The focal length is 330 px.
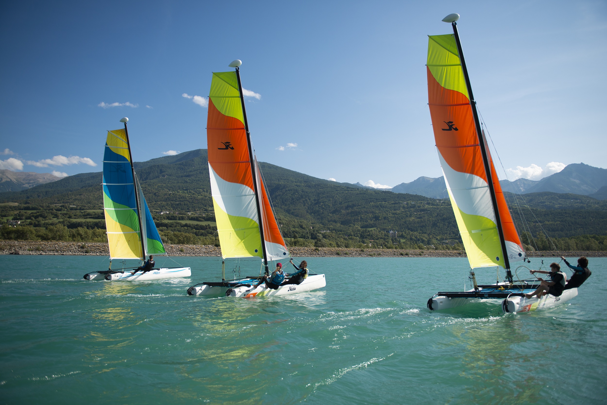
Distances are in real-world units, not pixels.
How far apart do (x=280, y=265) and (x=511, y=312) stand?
28.7 ft

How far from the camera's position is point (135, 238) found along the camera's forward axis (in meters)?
20.9

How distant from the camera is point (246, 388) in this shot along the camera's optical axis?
17.8 feet

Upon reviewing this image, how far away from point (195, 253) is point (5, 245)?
2314cm

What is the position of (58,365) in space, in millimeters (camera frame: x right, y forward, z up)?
(-4656, 6246, -3097)

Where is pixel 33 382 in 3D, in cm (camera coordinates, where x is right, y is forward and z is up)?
(-450, 549, -300)

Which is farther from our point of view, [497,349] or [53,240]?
[53,240]

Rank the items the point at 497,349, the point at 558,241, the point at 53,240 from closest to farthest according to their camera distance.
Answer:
1. the point at 497,349
2. the point at 53,240
3. the point at 558,241

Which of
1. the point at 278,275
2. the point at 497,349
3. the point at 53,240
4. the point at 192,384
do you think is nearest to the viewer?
the point at 192,384

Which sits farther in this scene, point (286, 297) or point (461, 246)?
point (461, 246)

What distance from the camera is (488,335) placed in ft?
27.9

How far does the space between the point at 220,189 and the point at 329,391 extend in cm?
1084

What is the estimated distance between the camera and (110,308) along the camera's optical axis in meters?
11.6

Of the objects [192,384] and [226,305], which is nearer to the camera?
[192,384]

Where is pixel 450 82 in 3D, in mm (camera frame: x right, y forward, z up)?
(4986, 11188, 4094)

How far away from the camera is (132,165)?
19828mm

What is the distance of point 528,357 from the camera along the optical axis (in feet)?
22.7

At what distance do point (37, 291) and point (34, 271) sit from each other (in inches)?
377

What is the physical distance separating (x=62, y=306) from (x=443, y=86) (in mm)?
15509

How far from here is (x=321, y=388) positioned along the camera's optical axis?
5574mm

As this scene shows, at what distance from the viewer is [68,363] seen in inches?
251

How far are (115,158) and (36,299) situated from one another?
395 inches

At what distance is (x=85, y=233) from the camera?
177 ft
